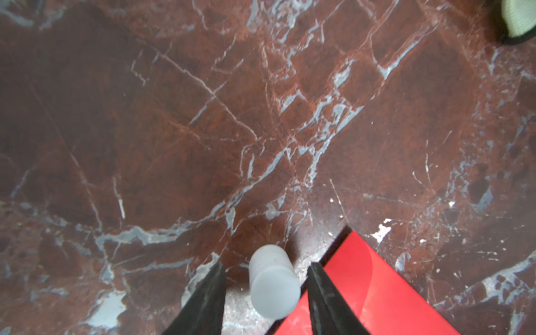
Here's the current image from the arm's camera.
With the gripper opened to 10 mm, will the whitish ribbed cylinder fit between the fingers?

no

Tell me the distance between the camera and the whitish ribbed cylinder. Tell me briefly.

Looks like 85 mm.

